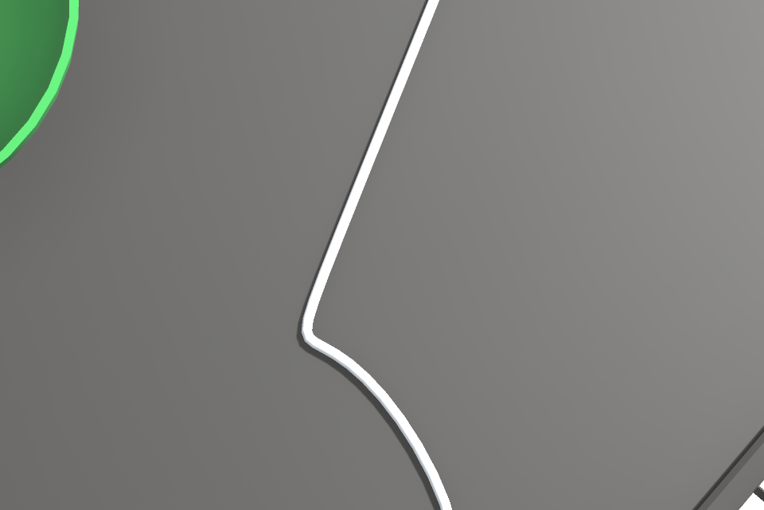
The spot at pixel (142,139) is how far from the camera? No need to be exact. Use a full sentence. The spot at pixel (142,139) has a depth from the camera of 26 inches.
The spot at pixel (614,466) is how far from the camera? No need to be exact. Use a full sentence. The spot at pixel (614,466) has a depth from the camera of 25 inches.
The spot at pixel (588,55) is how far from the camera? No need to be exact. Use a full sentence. The spot at pixel (588,55) has a depth from the camera of 27 inches.
